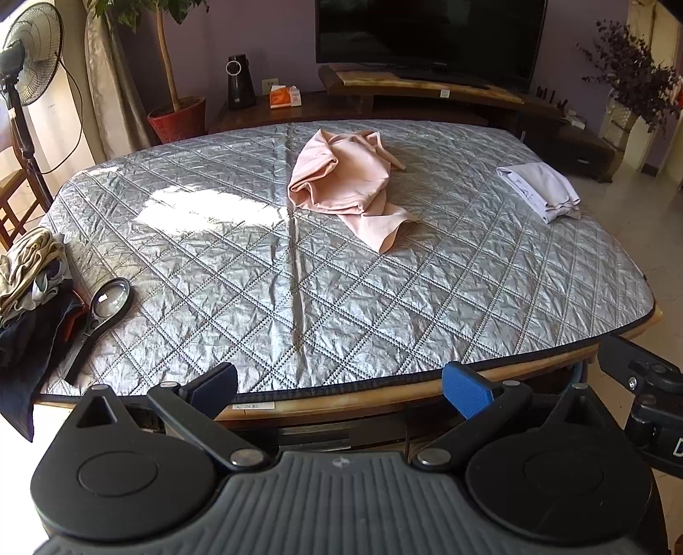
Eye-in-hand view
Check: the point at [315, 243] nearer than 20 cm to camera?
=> nope
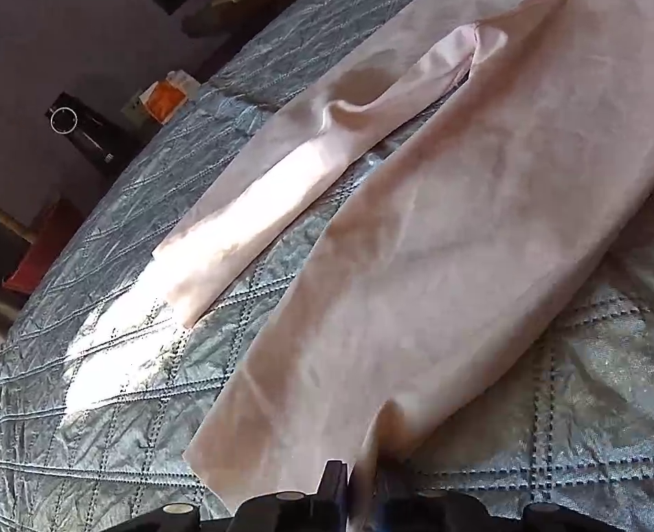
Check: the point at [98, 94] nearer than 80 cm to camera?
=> nope
